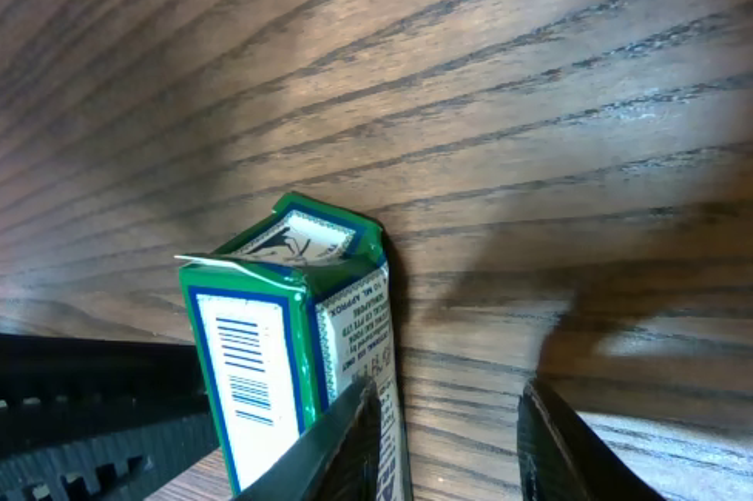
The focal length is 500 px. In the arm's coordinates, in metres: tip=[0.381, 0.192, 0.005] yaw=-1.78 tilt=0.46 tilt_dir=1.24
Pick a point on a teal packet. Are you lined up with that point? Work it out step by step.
Teal packet: at (287, 290)
Going straight down, the gripper lands at: (472, 366)
Error right in the picture ≈ -0.020 m
Error up in the picture ≈ 0.027 m
Picture right, in the arm's axes = (cos(yaw), sin(yaw)) = (cos(-1.78), sin(-1.78)) = (-0.208, -0.978)
Picture up, in the arm's axes = (-sin(yaw), cos(yaw)) = (0.978, -0.208)
Move = error right × picture right + error up × picture up = -0.020 × (-0.208, -0.978) + 0.027 × (0.978, -0.208) = (0.031, 0.014) m
New position = tip + move = (0.381, 0.192) + (0.031, 0.014) = (0.412, 0.206) m
Distance to move = √(0.031² + 0.014²) = 0.034 m
Lined up (within 0.02 m)? 0.034 ≥ 0.02, so no
